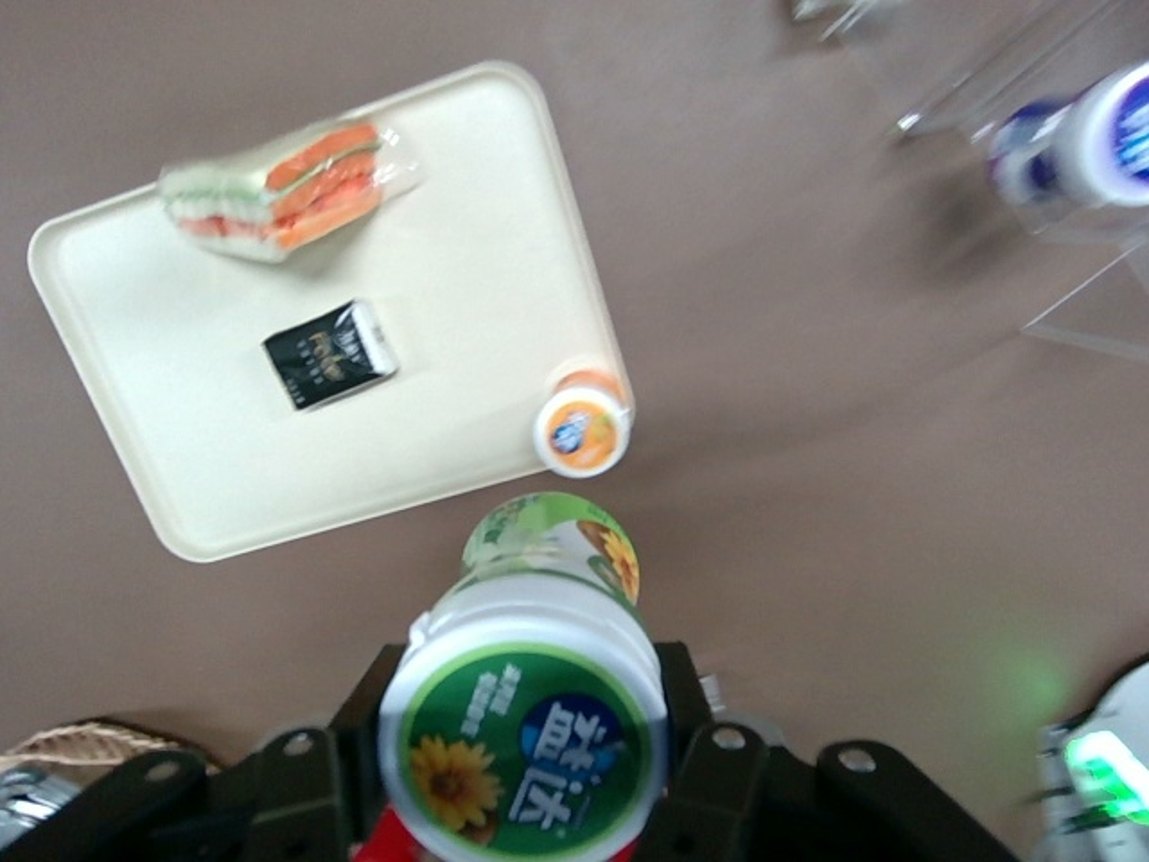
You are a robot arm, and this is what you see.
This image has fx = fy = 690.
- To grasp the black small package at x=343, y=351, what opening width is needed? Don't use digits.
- three inches
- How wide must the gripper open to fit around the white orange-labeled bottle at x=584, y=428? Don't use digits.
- two inches
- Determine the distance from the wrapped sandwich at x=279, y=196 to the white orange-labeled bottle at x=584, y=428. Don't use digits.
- eight inches
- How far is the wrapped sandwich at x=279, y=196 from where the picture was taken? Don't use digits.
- fifteen inches
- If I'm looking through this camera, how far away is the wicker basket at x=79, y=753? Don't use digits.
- twenty-three inches
